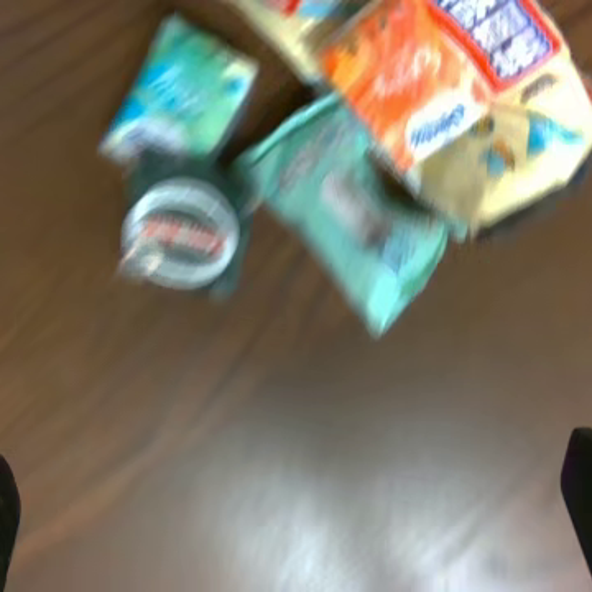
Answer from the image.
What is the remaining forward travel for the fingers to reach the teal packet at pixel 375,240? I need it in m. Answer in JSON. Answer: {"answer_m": 0.195}
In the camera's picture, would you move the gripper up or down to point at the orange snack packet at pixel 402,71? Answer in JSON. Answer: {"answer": "up"}
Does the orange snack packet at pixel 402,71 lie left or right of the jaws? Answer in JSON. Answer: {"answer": "right"}
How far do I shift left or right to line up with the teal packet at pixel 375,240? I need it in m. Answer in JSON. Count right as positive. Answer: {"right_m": 0.052}
